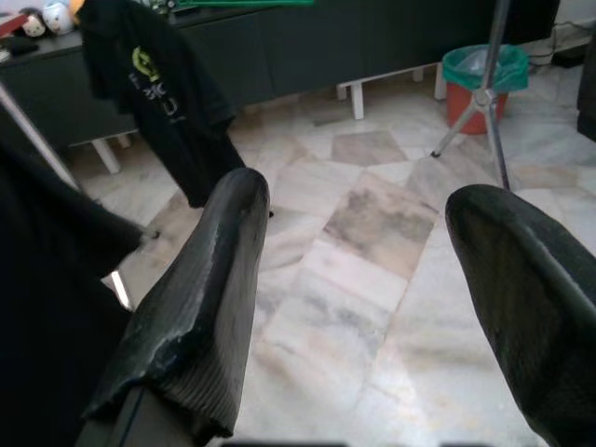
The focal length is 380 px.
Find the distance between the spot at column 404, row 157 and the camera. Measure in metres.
approximately 1.229 m
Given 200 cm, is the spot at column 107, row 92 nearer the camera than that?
yes
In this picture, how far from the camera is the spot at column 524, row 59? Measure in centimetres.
approximately 113.7 cm
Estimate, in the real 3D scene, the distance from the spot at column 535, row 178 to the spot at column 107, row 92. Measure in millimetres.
approximately 1159 mm
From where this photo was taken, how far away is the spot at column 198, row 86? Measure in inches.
approximately 25.4 in
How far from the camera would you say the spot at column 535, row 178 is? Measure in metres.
approximately 1.085 m
